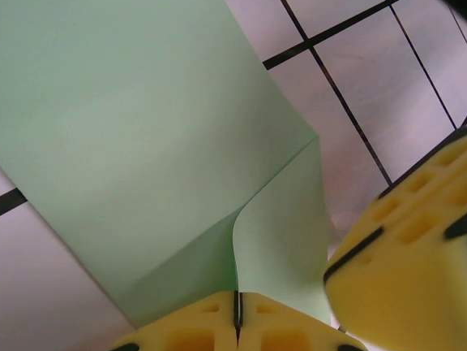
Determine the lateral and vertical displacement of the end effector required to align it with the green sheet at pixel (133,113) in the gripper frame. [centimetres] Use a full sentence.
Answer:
The alignment correction needed for the green sheet at pixel (133,113) in the gripper's own frame is 3.2 centimetres to the left and 5.1 centimetres up.
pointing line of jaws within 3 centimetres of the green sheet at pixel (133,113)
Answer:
No.
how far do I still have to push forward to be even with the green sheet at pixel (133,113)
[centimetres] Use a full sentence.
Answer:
To be level with the green sheet at pixel (133,113), the gripper must still advance 2.8 centimetres.
